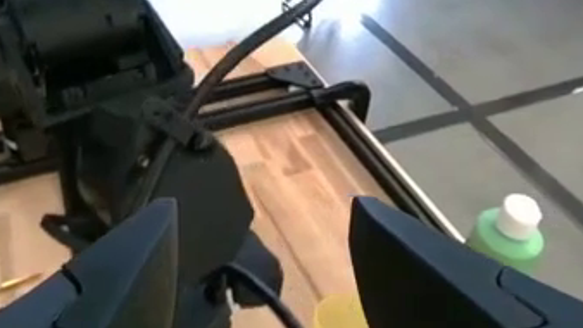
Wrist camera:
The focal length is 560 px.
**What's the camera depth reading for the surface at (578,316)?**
approx. 6.6 centimeters

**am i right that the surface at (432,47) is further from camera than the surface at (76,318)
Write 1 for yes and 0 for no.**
1

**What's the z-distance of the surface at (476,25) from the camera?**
approx. 263.3 centimeters

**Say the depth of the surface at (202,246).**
approx. 24.3 centimeters

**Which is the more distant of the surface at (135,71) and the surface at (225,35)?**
the surface at (225,35)

